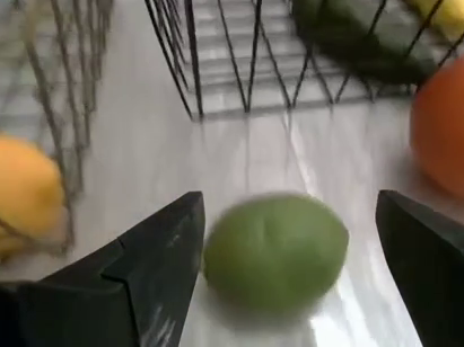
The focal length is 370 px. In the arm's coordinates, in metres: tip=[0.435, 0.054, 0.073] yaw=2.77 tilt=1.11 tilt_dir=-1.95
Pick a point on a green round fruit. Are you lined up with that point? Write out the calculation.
Green round fruit: at (273, 257)
Going straight down, the gripper lands at: (283, 261)
Error right in the image ≈ -0.003 m
Error up in the image ≈ 0.001 m
Image right, in the arm's axes = (cos(yaw), sin(yaw)) = (cos(2.77), sin(2.77)) = (-0.932, 0.363)
Image up, in the arm's axes = (-sin(yaw), cos(yaw)) = (-0.363, -0.932)
Move = error right · image right + error up · image up = -0.003 · (-0.932, 0.363) + 0.001 · (-0.363, -0.932) = (0.002, -0.002) m
New position = tip + move = (0.435, 0.054) + (0.002, -0.002) = (0.437, 0.052) m
Distance to move = √(0.002² + (-0.002)²) = 0.003 m
Lined up (within 0.02 m)? 0.003 < 0.02, so yes
